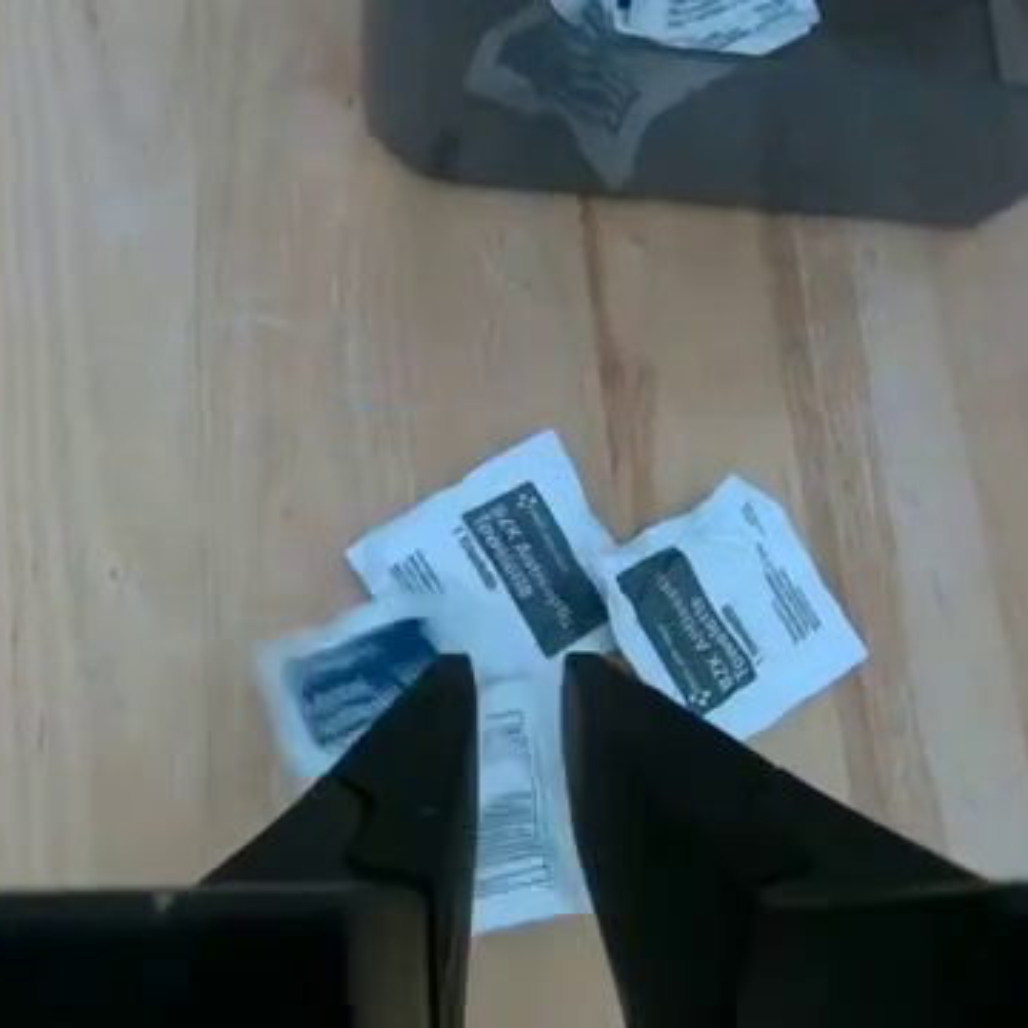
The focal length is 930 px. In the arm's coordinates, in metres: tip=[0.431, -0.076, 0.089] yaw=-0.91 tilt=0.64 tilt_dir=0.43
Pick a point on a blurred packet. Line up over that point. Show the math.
Blurred packet: pixel (352, 686)
Spot straight below the gripper: (403, 728)
Gap right in the image ≈ -0.011 m
Gap up in the image ≈ 0.009 m
Image right, in the arm's axes = (cos(yaw), sin(yaw)) = (cos(-0.91), sin(-0.91)) = (0.614, -0.790)
Image up, in the arm's axes = (-sin(yaw), cos(yaw)) = (0.790, 0.614)
Move = gap right * image right + gap up * image up = -0.011 * (0.614, -0.790) + 0.009 * (0.790, 0.614) = (0.000, 0.014) m
Goal = tip + move = (0.431, -0.076) + (0.000, 0.014) = (0.431, -0.062) m
Length of the move = sqrt(0.000^2 + 0.014^2) = 0.014 m
Lined up before the move (within 0.02 m)? 0.014 < 0.02, so yes
